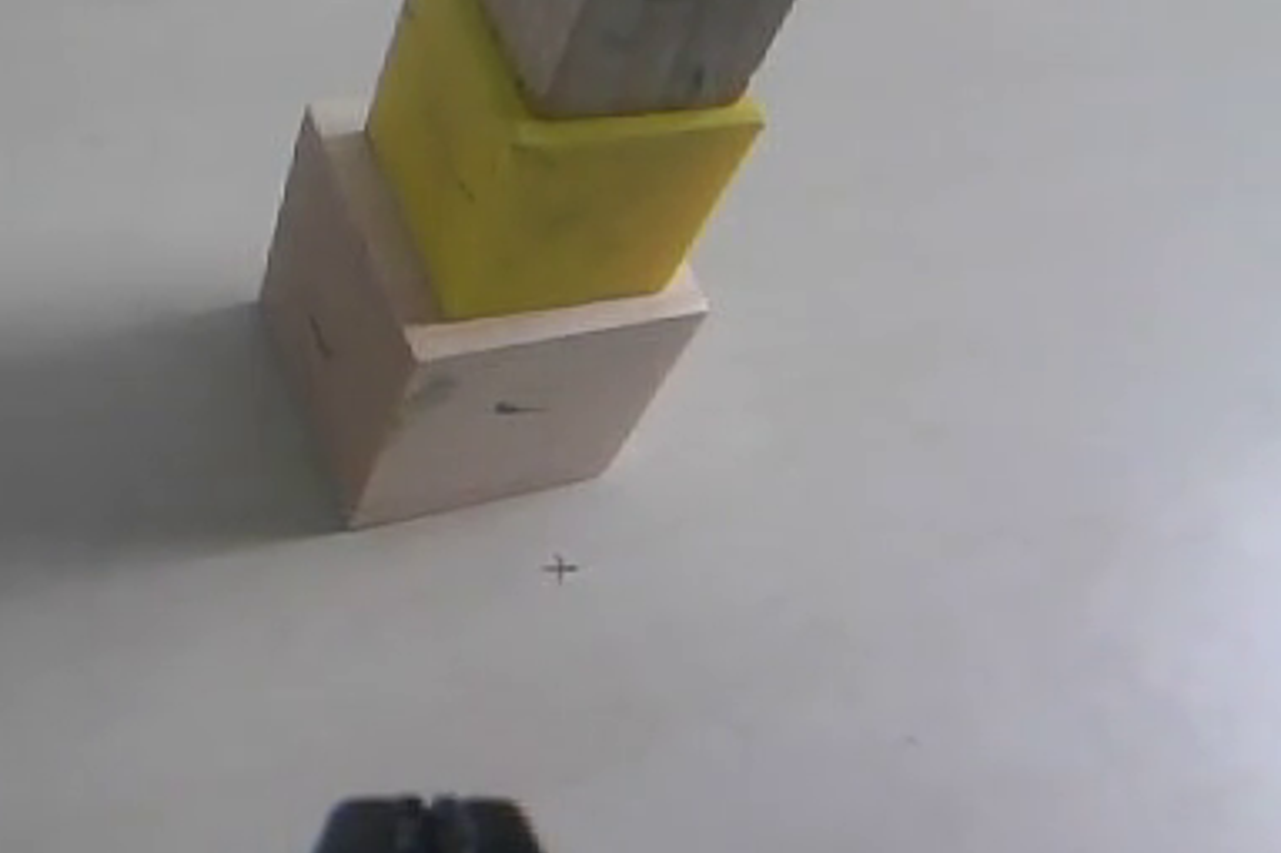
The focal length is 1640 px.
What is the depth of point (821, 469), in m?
0.483
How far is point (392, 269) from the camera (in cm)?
38.2
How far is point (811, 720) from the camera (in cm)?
43.7
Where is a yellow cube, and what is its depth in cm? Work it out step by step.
Location: (533, 209)
Edges: (377, 88), (684, 253)
Size in pixels = sqrt((684 - 377)**2 + (253 - 88)**2) = 349 px
Real size ~ 8.1 cm
Distance = focal length * real size / size in pixels = 1640 * 8.1 / 349 = 38.1 cm
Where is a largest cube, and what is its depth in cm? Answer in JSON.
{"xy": [436, 416], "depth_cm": 39.6}
